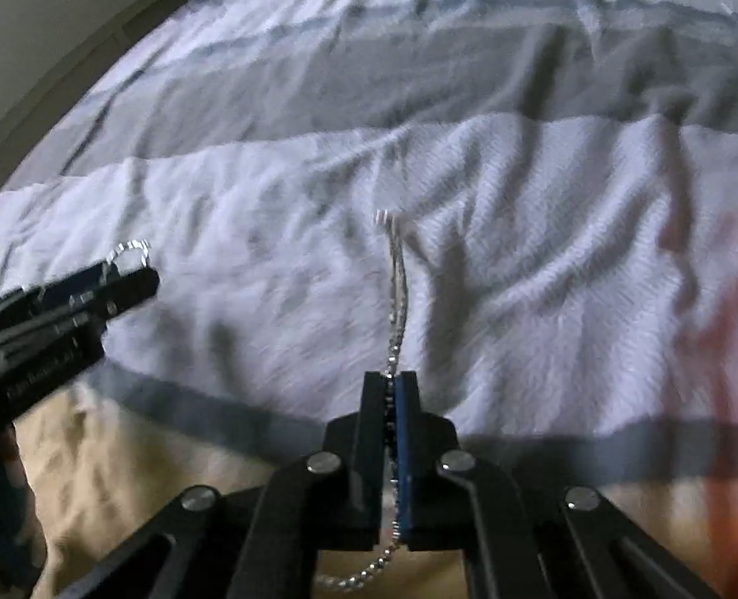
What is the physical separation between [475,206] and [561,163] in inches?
2.22

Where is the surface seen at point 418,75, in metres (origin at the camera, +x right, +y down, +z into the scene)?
(0.035, -0.165, 0.264)

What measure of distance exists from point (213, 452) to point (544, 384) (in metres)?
0.141

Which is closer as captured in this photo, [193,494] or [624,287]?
[193,494]

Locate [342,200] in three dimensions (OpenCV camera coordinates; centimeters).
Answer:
(-1.5, -5.3, 21.5)

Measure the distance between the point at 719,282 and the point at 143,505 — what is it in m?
0.290

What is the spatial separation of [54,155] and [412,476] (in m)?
0.702

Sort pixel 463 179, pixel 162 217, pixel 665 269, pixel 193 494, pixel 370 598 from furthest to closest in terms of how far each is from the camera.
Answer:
1. pixel 162 217
2. pixel 463 179
3. pixel 665 269
4. pixel 370 598
5. pixel 193 494

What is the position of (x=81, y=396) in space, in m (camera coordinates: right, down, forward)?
(-0.183, 0.064, 0.204)

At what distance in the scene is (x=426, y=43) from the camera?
29.2 centimetres

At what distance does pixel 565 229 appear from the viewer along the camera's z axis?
170 millimetres

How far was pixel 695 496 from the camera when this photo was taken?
0.090m

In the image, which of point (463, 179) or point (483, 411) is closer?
point (483, 411)

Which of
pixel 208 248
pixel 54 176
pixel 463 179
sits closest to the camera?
pixel 463 179

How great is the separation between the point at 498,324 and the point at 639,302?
6.2 centimetres

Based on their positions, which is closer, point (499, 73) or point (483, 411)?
point (483, 411)

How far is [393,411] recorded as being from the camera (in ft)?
0.356

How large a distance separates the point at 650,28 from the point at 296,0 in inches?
19.76

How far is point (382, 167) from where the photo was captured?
0.720 ft

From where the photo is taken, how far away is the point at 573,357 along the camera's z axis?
0.141 meters

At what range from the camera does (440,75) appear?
25.6 cm

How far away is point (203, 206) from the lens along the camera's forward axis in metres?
0.255

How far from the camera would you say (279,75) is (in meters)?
0.331
